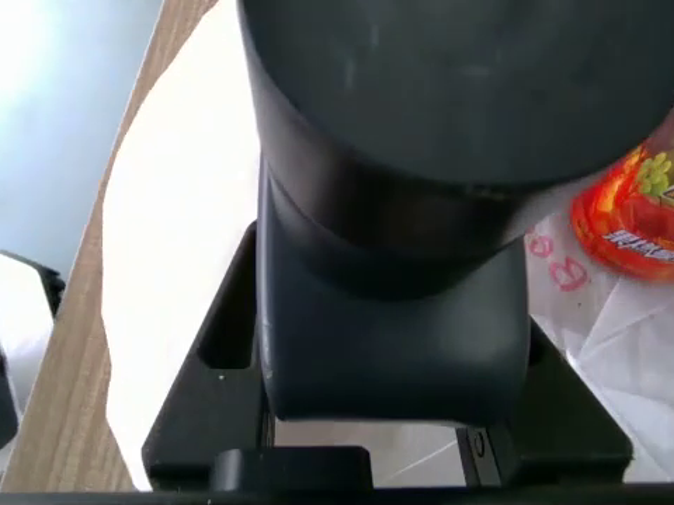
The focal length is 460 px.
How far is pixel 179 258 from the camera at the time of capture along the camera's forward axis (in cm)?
15.4

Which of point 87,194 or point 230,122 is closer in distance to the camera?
point 230,122

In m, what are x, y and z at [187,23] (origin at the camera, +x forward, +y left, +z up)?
(0.272, 0.092, 0.141)

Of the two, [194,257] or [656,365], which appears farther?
[656,365]

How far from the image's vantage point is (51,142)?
1081 mm

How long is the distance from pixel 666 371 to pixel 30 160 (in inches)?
50.17

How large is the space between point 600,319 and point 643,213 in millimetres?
51

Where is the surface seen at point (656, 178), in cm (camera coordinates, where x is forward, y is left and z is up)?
(17.6, -11.8, 2.7)

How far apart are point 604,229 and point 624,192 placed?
0.022m

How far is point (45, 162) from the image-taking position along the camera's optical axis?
1067 mm

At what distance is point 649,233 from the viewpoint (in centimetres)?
19.4

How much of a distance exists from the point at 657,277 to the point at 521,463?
7.22 inches

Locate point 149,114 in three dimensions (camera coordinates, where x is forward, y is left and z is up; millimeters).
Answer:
(152, 64, 47)

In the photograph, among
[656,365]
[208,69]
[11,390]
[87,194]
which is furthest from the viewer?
[87,194]

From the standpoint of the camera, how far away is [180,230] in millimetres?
153

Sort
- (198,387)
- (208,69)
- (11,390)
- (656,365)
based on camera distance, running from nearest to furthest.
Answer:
(198,387) → (208,69) → (656,365) → (11,390)

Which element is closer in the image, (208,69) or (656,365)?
(208,69)

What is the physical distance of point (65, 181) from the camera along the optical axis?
3.442 ft

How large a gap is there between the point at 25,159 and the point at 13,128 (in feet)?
0.334

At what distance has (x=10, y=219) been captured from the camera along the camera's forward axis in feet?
3.366

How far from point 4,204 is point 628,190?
124.5cm

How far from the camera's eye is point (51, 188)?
3.430 feet

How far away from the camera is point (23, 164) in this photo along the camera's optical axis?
3.495 feet
